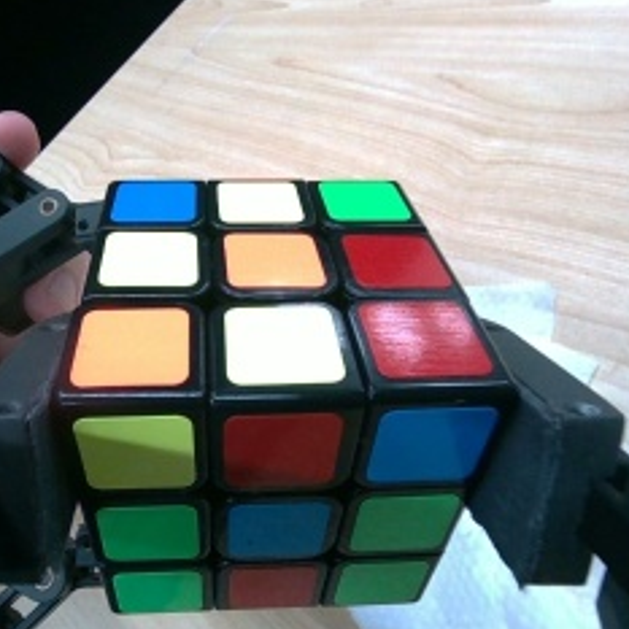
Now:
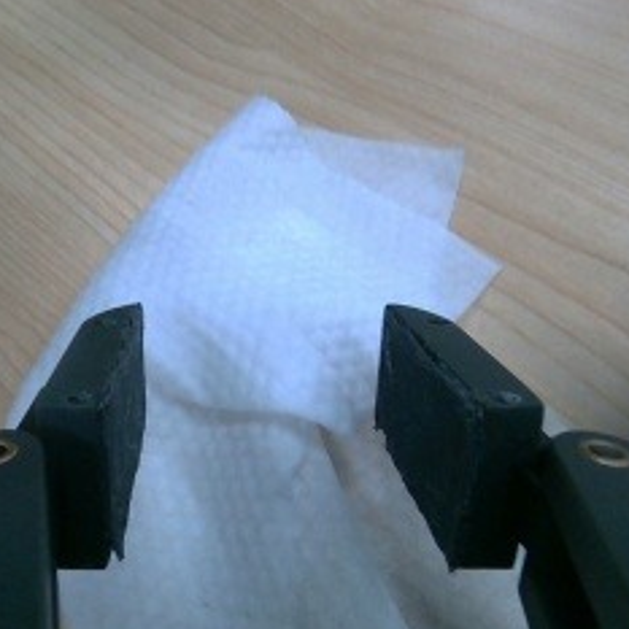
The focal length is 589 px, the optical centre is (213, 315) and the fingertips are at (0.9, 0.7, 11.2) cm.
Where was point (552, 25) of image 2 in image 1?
[601, 156]
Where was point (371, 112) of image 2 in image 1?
[476, 262]
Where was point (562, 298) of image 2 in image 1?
out of view
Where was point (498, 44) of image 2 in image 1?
[561, 183]
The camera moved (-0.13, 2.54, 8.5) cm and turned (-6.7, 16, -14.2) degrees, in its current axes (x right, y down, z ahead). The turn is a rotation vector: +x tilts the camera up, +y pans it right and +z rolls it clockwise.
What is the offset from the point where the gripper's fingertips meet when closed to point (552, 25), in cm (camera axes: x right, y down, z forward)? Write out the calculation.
In image 1: (601, 156)
Lens distortion: small
With the camera's turn undone = (601, 156) rotated by (6.7, -16, 14.2) degrees = (436, 179)
Shift in y = 179 - 25 = 154 px
Pixels from centre = 179 - 315 = -136 px
Depth = (focal length · move down - pixels from centre · move ahead) / shift = (589 · 2.54 - (-136) · 8.5) / 154 = (1496.06 - (-1156)) / 154 = 2652.06 / 154 = 17.2 cm
Right of the camera = (x - centre x) · depth / focal length = (552 - 213) · 17.2 / 589 = 9.9 cm
Down from the camera = (y - centre y) · depth / focal length = (25 - 315) · 17.2 / 589 = -8.5 cm
From the fingertips = (right, down, depth) - fingertips = (9.9, -8.5, 17.2) - (0.9, 0.7, 11.2) = (9.0, -9.2, 6.0) cm
If I closed now, would that point be between the fingertips? no
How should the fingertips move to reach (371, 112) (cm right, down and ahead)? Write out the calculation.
In image 1: (476, 262)
Lens distortion: small
With the camera's turn undone = (476, 262) rotated by (6.7, -16, 14.2) degrees = (312, 242)
Shift in y = 242 - 112 = 130 px
Pixels from centre = 242 - 315 = -73 px
Depth = (focal length · move down - pixels from centre · move ahead) / shift = (589 · 2.54 - (-73) · 8.5) / 130 = (1496.06 - (-620.5)) / 130 = 2116.56 / 130 = 16.3 cm
Right of the camera = (x - centre x) · depth / focal length = (371 - 213) · 16.3 / 589 = 4.4 cm
Down from the camera = (y - centre y) · depth / focal length = (112 - 315) · 16.3 / 589 = -5.6 cm
From the fingertips = (right, down, depth) - fingertips = (4.4, -5.6, 16.3) - (0.9, 0.7, 11.2) = (3.5, -6.3, 5.1) cm
If I closed now, would that point be between the fingertips? no
